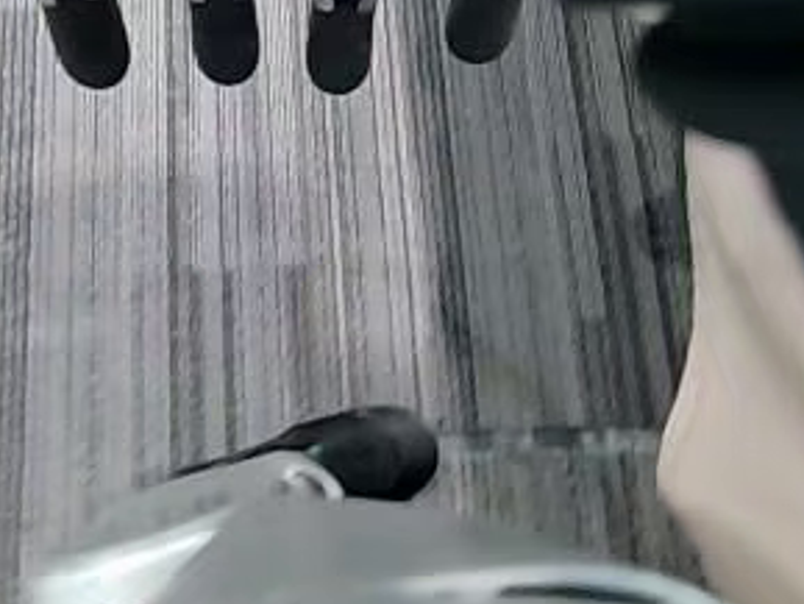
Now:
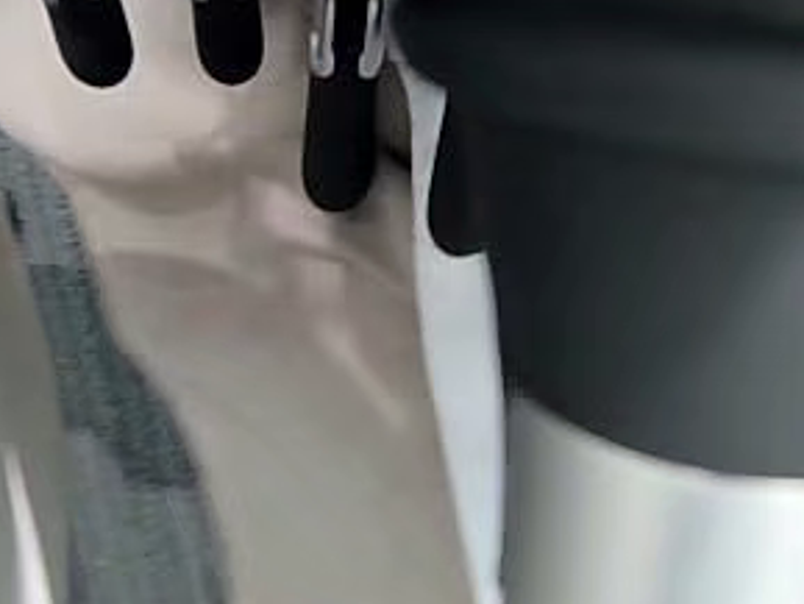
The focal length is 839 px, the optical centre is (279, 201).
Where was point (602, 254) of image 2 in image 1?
on the gripper
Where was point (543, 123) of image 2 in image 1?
on the gripper
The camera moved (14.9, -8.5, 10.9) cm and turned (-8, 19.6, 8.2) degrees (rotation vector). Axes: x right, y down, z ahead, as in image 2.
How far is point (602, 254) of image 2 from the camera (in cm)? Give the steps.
In image 1: it moves with the camera, so can't triangulate
Estimated depth: about 6.2 cm
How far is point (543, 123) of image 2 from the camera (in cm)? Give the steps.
In image 1: it moves with the camera, so can't triangulate
Estimated depth: about 6.0 cm
